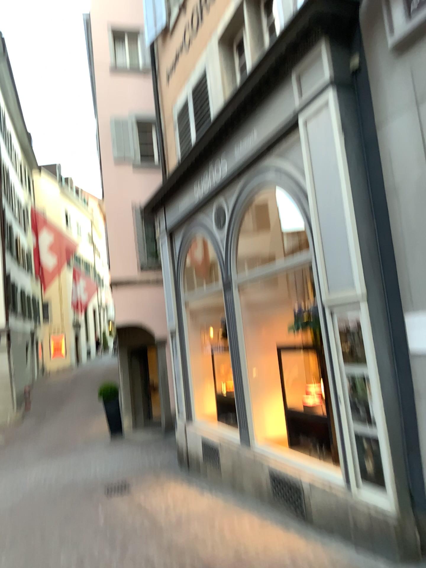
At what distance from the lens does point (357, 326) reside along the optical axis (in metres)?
3.72

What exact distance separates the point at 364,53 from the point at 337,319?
2136mm

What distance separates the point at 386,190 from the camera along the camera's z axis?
11.9 ft

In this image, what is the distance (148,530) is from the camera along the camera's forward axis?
466 centimetres

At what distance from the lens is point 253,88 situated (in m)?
4.62

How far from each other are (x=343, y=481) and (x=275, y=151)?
3.09 m

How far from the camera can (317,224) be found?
4.09m

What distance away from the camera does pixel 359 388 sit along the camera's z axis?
3.75 metres

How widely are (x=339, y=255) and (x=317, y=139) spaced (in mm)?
1012

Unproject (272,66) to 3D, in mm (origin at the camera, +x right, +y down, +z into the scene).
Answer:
(559, -1940, 4328)

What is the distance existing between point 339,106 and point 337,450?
2860 millimetres

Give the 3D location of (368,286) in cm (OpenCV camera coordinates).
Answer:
(120, 6, 361)

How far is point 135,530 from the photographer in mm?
4688

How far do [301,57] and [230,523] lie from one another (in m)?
4.38

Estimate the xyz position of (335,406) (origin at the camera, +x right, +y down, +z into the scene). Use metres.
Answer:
(1.02, 1.06, 3.91)

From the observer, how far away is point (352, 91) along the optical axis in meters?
3.81

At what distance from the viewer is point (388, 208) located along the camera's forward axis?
3609 millimetres

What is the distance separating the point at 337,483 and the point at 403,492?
80 cm
